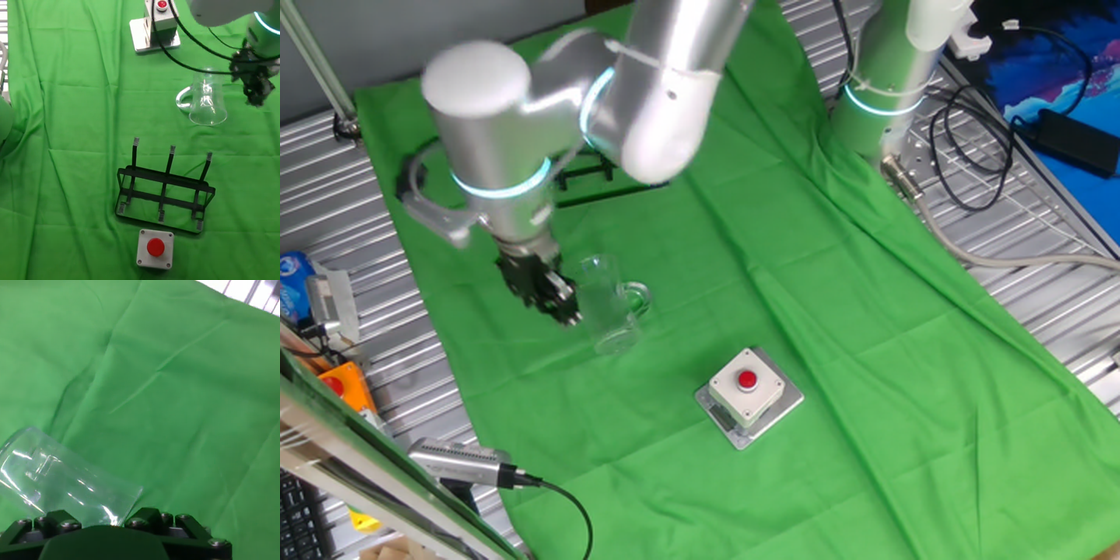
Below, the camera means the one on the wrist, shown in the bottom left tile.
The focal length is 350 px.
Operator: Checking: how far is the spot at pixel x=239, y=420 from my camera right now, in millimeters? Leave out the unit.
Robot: 346
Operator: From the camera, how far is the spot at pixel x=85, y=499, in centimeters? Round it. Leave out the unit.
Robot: 37
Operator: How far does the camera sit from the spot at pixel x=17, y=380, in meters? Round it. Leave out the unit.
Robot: 0.37
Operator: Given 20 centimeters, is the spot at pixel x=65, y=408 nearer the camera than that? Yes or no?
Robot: no
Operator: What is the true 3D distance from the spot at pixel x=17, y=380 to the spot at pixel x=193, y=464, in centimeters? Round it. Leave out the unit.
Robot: 20
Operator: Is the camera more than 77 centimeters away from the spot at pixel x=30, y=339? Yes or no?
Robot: no
